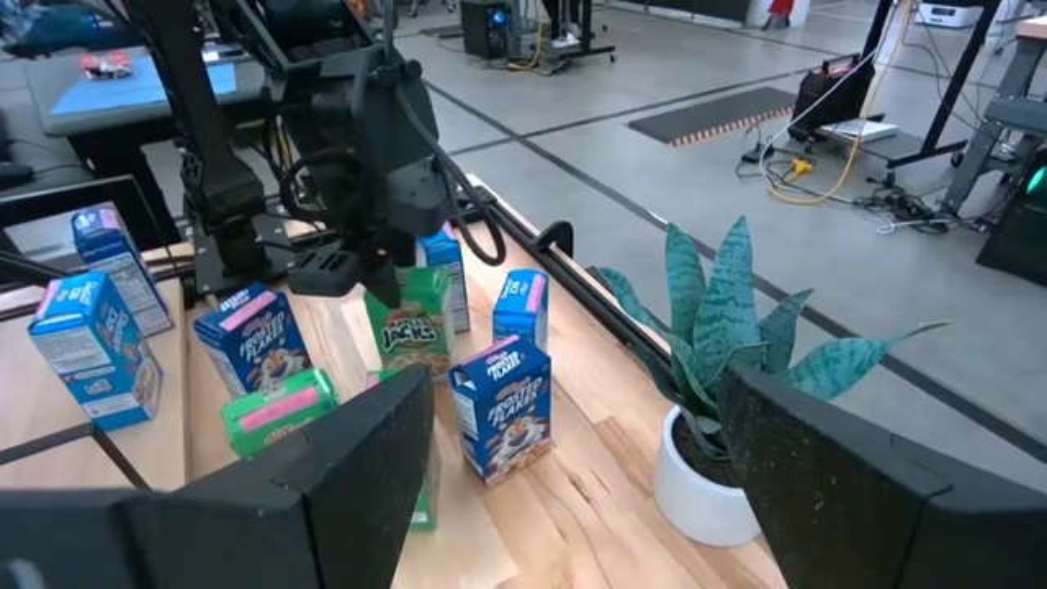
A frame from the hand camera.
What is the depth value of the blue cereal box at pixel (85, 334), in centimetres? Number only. 40.7
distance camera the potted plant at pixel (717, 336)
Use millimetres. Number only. 393
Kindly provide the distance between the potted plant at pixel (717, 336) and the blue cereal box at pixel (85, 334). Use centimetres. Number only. 48.8
